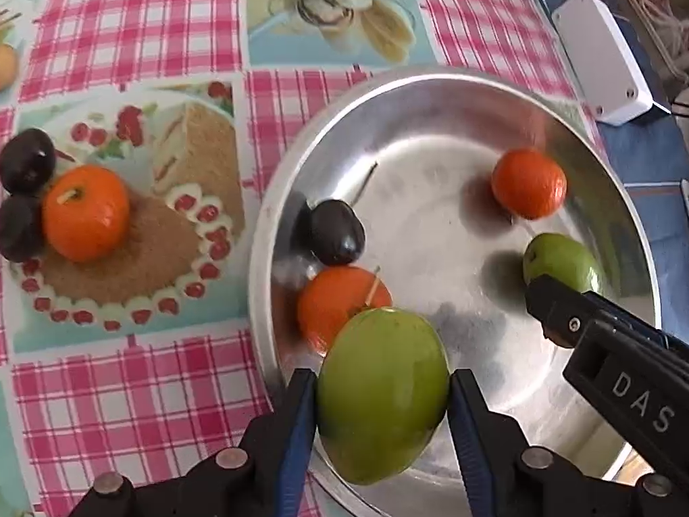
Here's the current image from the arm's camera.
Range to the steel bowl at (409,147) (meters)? 0.206
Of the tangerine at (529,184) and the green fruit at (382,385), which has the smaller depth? green fruit
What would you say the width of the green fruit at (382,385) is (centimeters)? 3.6
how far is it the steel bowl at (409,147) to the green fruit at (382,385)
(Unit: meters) 0.139
